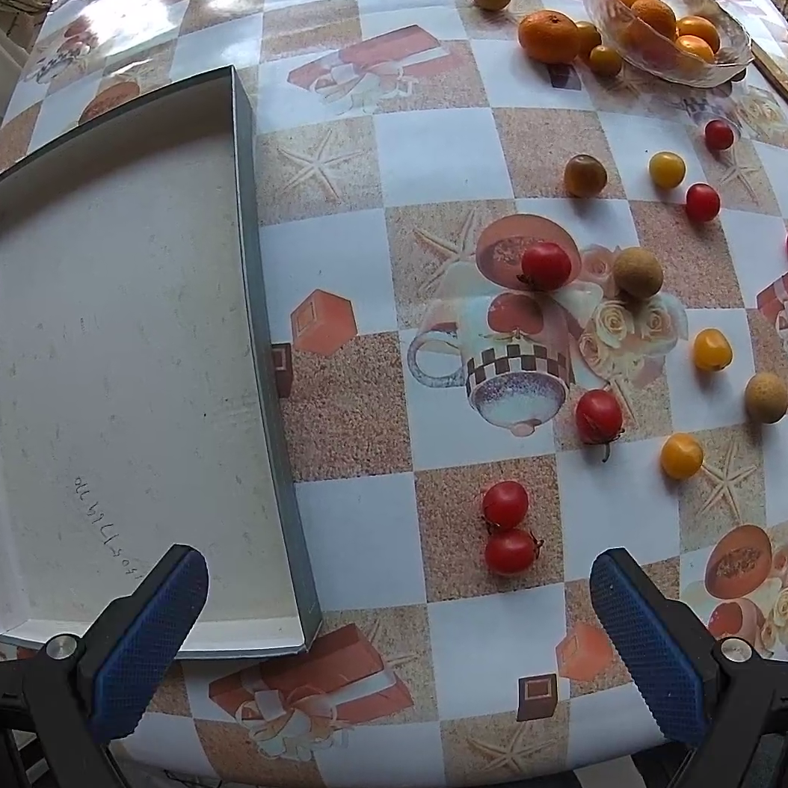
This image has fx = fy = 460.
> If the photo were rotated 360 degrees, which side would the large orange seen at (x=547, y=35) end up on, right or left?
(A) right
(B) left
A
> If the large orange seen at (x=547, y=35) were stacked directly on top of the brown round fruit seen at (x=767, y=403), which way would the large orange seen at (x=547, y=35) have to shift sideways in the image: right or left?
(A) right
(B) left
A
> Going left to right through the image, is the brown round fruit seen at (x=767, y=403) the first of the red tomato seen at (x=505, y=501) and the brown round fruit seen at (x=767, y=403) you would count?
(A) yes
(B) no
B
